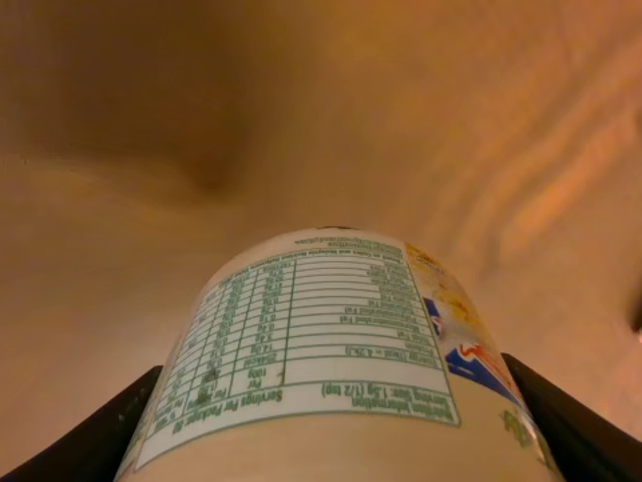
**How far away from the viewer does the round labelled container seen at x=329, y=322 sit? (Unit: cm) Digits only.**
6.4

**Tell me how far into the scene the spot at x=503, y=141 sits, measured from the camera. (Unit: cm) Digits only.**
20.2

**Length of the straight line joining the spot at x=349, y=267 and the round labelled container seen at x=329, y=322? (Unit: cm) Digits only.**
1.5

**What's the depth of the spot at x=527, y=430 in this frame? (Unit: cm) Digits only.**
6.1

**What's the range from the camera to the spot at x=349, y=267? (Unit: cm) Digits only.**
7.6

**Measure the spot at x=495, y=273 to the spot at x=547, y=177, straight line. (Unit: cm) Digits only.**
5.4

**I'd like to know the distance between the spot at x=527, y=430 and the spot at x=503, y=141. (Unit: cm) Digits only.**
16.9

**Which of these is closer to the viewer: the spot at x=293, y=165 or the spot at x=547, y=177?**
spot at x=293, y=165

